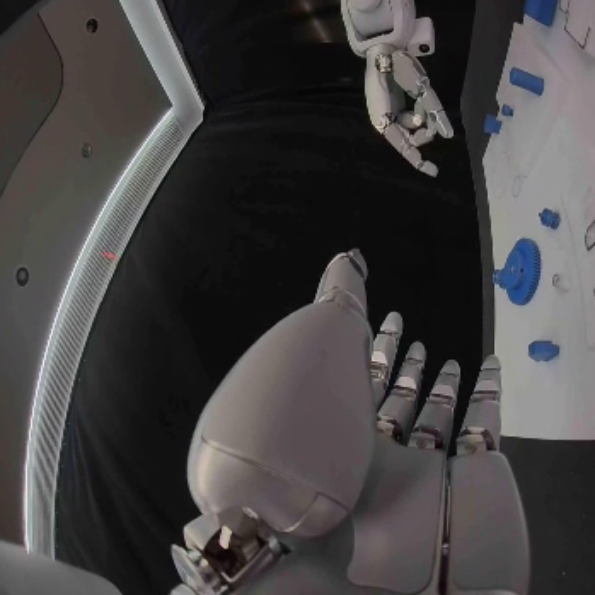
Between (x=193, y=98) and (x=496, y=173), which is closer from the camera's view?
(x=496, y=173)

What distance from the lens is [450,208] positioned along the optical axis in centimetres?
65.5

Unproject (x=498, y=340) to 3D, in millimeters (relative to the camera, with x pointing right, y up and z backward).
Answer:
(243, -44, -209)

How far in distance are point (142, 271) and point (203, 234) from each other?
34.2 cm

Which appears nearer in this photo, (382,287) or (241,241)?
(382,287)

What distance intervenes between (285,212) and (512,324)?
2.505ft

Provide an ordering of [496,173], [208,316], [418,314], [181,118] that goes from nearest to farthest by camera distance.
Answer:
[496,173], [418,314], [208,316], [181,118]

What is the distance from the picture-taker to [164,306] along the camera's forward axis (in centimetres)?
81.5

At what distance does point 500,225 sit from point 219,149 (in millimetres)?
1309

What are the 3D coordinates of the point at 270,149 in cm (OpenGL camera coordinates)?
(-14.3, 57.8, -103.1)

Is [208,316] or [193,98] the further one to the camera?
[193,98]

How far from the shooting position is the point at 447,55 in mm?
729

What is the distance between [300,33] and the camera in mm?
998

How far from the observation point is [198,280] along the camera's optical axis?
81.5cm

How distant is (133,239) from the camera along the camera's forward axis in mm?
1039

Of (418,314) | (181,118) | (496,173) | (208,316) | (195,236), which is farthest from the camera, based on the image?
(181,118)

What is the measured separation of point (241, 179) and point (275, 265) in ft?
1.487

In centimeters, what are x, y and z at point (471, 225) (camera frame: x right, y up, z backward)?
(57.4, 19.1, -60.8)

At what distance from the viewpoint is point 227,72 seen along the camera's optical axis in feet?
4.045

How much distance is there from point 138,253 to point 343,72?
54.70 inches

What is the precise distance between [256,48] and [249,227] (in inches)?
41.87

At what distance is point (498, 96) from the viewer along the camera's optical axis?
0.655 feet

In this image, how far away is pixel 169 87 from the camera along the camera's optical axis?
1.087 metres
